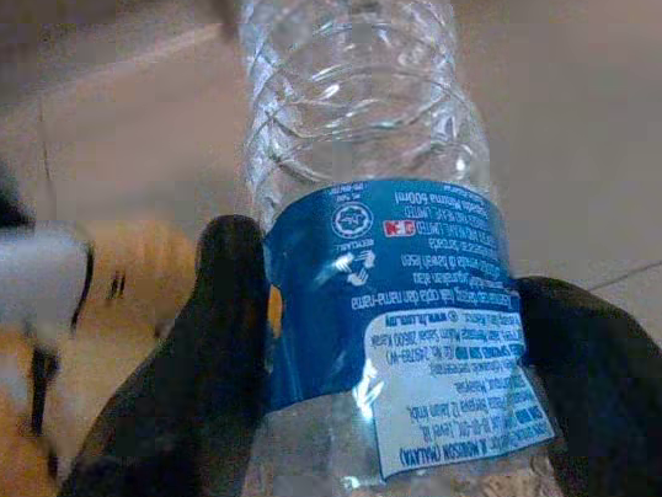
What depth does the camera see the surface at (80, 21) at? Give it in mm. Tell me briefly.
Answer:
Around 833 millimetres.
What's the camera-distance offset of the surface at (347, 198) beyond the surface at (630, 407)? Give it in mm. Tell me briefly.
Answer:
Approximately 20 millimetres.
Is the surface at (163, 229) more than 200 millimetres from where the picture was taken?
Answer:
yes
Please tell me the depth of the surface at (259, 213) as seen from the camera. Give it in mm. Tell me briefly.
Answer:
It's 101 millimetres away.
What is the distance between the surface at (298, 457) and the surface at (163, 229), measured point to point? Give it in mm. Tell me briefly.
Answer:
Looks like 351 millimetres.
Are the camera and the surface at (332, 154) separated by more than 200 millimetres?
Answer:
no
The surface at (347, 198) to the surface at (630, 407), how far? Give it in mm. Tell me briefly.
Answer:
Around 50 millimetres.
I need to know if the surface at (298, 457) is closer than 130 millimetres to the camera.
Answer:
yes
